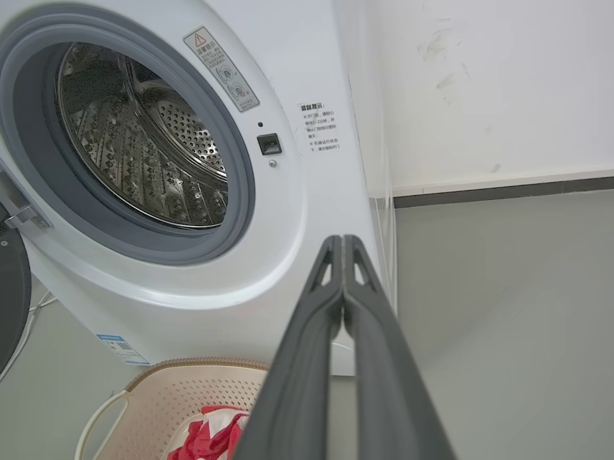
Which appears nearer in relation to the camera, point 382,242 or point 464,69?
point 382,242

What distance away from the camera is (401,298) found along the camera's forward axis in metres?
0.732

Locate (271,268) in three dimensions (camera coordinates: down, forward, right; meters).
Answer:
(0.056, 0.467, -0.051)

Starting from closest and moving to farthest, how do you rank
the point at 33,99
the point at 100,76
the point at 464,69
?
the point at 33,99
the point at 100,76
the point at 464,69

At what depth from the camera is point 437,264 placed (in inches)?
30.91

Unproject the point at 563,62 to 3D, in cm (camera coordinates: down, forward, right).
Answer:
(-39.9, 66.5, 60.4)

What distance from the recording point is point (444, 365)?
57.2 cm

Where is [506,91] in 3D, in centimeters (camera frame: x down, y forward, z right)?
(-35.3, 73.8, 50.2)

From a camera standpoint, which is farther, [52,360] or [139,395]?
[52,360]

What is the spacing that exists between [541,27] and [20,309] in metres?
1.130

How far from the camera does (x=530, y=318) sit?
59.0cm

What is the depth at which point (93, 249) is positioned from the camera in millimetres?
537

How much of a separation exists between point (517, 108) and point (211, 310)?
86.2 cm

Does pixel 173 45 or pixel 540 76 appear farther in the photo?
pixel 540 76

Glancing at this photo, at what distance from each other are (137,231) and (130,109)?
0.360 metres

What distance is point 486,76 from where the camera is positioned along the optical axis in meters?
0.731

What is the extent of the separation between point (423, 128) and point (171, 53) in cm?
71.5

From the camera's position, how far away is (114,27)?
30.7cm

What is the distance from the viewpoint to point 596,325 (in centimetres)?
53.5

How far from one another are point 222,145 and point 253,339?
35.5 centimetres

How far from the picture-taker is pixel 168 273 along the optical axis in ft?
1.752

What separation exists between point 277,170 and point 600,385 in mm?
619

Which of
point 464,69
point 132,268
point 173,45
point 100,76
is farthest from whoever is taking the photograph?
point 464,69
